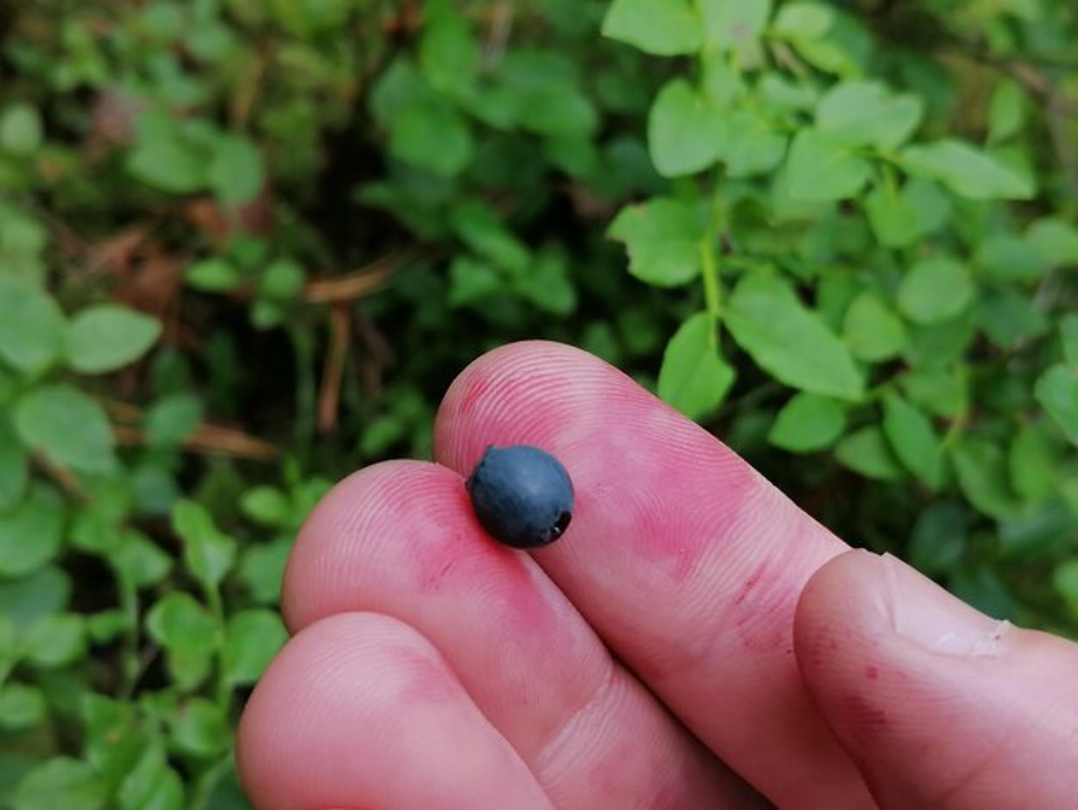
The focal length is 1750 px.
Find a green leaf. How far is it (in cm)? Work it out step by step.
Position in the image: (791, 338)
Edge pixels: (736, 290), (860, 398)
Size in pixels = √((860 - 736)² + (398 - 290)²) = 164 px
Physical size ≈ 2.2 cm
Distance = focal length × physical size / size in pixels = 1750 × 2.2 / 164 = 23.5 cm
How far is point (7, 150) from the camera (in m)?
0.318
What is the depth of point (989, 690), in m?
0.196
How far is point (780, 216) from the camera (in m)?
0.248
